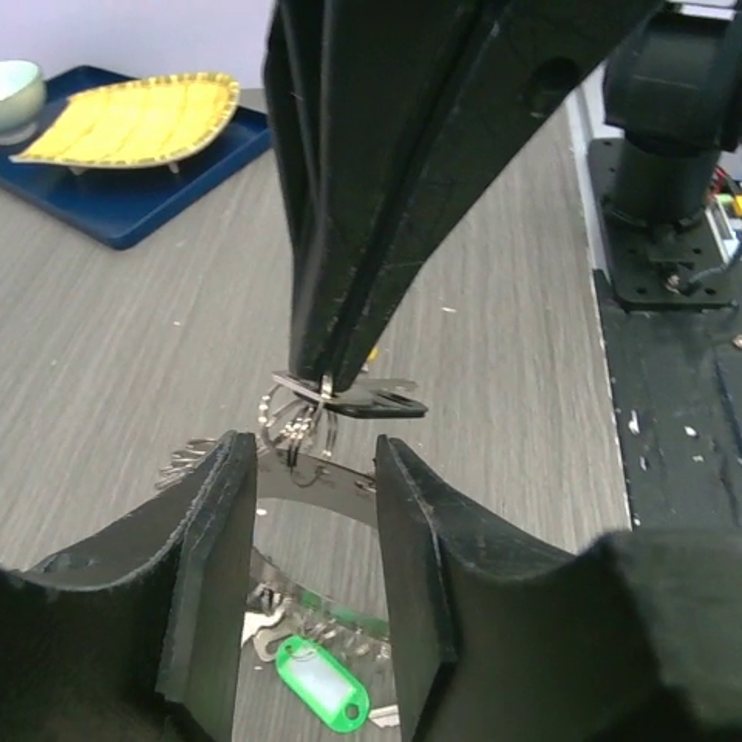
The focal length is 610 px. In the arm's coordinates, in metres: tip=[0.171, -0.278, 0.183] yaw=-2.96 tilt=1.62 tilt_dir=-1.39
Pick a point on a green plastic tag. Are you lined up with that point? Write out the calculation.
Green plastic tag: pixel (323, 680)
Spot straight below the gripper: (315, 448)
Offset right in the image ~ -0.025 m
Offset up in the image ~ -0.009 m
Image right, in the arm's axes = (cos(yaw), sin(yaw)) = (cos(-2.96), sin(-2.96)) = (-0.984, -0.181)
Image up, in the arm's axes = (-sin(yaw), cos(yaw)) = (0.181, -0.984)
Move = offset right * image right + offset up * image up = -0.025 * (-0.984, -0.181) + (-0.009) * (0.181, -0.984) = (0.023, 0.013) m
Goal = tip + move = (0.171, -0.278) + (0.023, 0.013) = (0.194, -0.265) m
Distance to move = sqrt(0.023**2 + 0.013**2) = 0.026 m
Lined up (within 0.02 m)? 0.026 >= 0.02, so no
